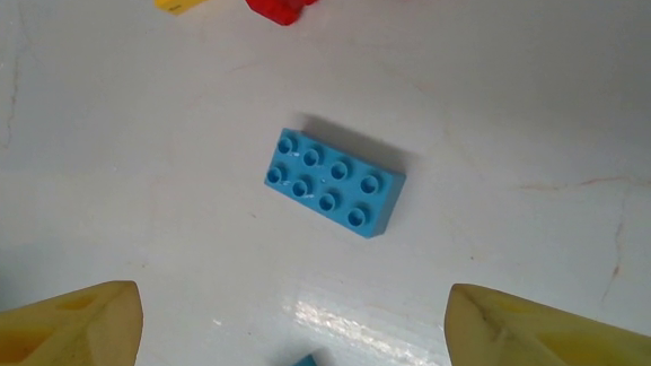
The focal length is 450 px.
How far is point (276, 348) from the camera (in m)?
0.244
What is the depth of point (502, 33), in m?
0.193
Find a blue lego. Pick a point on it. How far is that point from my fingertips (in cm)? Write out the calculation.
Where the fingertips would meet: at (294, 304), depth ≈ 9.4 cm
Blue lego: at (334, 182), depth ≈ 21.1 cm
Forward = object depth − fingertip depth = 21.1 − 9.4 = 11.7 cm
Right of the fingertips ≈ 2.1 cm
Down from the fingertips ≈ -1.6 cm
Straight-line distance = √(forward² + right² + down²) = √(11.7² + 2.1² + (-1.6)²) = 12.0 cm
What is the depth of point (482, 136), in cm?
19.5
